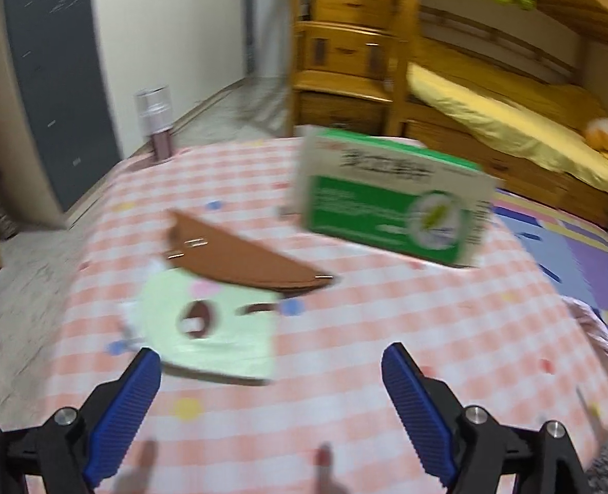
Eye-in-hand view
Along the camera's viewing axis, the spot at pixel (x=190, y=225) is 23.7 cm out.
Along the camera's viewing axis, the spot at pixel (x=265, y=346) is 18.0 cm out.
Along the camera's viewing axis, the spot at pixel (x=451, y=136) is 120.6 cm out.
